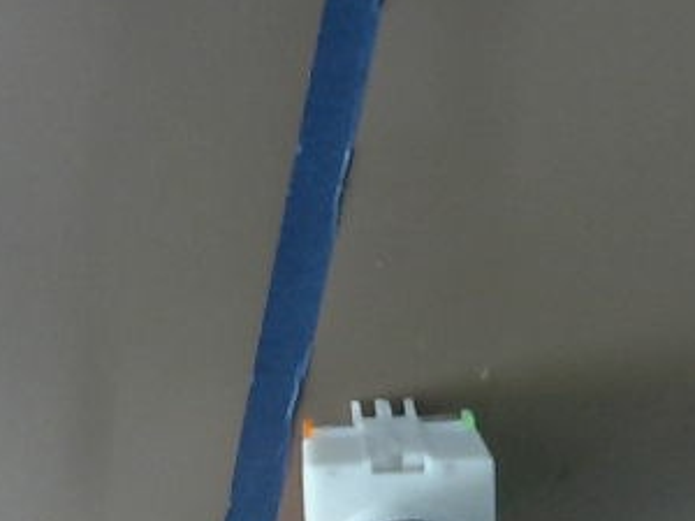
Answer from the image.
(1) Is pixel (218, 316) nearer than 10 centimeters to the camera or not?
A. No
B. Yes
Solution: A
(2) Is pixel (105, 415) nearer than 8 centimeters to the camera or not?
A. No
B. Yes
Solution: A
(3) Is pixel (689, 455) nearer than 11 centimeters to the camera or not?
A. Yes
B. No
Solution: B
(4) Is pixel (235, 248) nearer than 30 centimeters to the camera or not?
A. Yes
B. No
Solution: A
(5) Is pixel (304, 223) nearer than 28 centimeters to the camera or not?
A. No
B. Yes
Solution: B
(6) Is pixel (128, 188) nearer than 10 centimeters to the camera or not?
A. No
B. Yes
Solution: A
